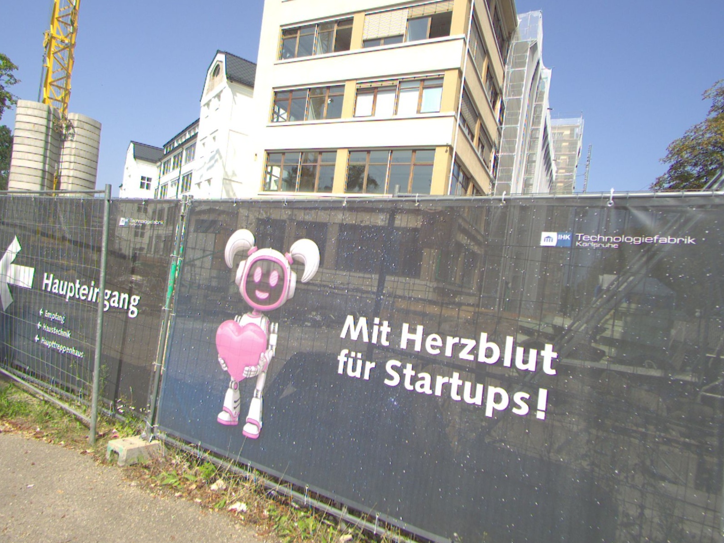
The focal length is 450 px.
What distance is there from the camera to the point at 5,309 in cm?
470

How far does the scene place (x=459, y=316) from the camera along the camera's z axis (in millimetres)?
2397

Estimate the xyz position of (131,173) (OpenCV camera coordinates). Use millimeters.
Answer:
(-39446, -16125, 74494)

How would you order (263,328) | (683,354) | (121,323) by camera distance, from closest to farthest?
(683,354) → (263,328) → (121,323)

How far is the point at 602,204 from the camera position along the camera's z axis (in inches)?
85.3

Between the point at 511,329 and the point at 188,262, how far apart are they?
242 centimetres

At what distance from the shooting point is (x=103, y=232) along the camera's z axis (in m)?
3.93

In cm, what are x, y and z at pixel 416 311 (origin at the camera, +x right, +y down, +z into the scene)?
(30, 22, 251)

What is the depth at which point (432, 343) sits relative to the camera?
2.44 metres

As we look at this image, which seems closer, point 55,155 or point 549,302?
point 549,302

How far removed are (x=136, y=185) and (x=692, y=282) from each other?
84629 millimetres

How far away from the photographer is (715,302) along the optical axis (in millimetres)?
1919

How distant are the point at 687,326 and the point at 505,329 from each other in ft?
2.40

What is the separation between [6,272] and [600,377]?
5.75 metres

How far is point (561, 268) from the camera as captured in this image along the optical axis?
2.20 metres

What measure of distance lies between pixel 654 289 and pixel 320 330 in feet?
5.68

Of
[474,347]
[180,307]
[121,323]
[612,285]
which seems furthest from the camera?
[121,323]

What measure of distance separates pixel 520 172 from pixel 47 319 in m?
4.48

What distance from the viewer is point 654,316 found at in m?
2.02

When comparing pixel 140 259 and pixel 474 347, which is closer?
pixel 474 347

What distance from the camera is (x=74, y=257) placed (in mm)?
4023

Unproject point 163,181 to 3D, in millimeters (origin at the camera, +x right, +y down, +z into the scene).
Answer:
(-32143, -14052, 70845)

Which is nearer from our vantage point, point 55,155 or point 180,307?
point 180,307
